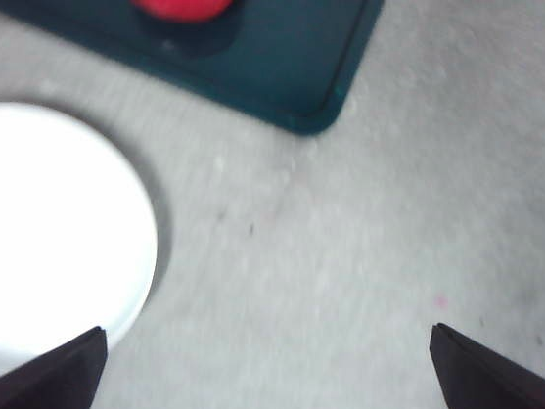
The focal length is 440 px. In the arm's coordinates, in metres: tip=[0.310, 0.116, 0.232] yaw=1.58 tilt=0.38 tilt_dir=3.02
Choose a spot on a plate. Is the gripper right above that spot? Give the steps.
Plate: pixel (36, 225)
Spot straight below the gripper: (252, 273)
Error right in the image ≈ -0.151 m
Error up in the image ≈ 0.034 m
Image right, in the arm's axes = (cos(yaw), sin(yaw)) = (cos(1.58), sin(1.58)) = (-0.009, 1.000)
Image up, in the arm's axes = (-sin(yaw), cos(yaw)) = (-1.000, -0.009)
Move = error right * image right + error up * image up = -0.151 * (-0.009, 1.000) + 0.034 * (-1.000, -0.009) = (-0.033, -0.151) m
Goal = tip + move = (0.310, 0.116) + (-0.033, -0.151) = (0.277, -0.035) m
Distance to move = sqrt((-0.033)^2 + (-0.151)^2) = 0.155 m
Lined up (within 0.02 m)? 0.155 >= 0.02, so no
